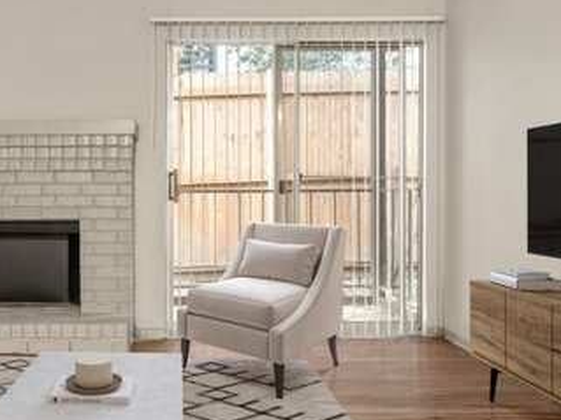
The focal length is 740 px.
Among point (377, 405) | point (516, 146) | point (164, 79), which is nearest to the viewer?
point (377, 405)

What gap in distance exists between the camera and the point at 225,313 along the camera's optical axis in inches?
166

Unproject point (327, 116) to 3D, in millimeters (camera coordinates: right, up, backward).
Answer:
(345, 699, -5622)

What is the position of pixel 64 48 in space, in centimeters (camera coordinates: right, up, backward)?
(-161, 121, -536)

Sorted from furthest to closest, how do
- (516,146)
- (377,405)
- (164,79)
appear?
(164,79)
(516,146)
(377,405)

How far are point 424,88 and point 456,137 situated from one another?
1.54 ft

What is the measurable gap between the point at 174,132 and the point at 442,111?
79.4 inches

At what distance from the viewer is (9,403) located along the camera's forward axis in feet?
8.06

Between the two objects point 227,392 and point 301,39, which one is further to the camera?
point 301,39

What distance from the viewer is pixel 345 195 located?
566cm

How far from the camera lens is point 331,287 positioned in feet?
14.6

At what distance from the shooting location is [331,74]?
561cm

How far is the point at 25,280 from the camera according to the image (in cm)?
536

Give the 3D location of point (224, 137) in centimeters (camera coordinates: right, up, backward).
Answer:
(-44, 55, -563)

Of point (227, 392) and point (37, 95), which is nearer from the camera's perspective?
point (227, 392)

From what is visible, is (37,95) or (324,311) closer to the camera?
(324,311)

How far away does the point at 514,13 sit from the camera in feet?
15.2

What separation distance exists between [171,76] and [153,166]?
686 mm

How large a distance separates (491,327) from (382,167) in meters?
2.03

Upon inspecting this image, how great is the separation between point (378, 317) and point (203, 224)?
151cm

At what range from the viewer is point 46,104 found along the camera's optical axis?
211 inches

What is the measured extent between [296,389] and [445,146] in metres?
2.45

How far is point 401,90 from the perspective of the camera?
5.65 metres
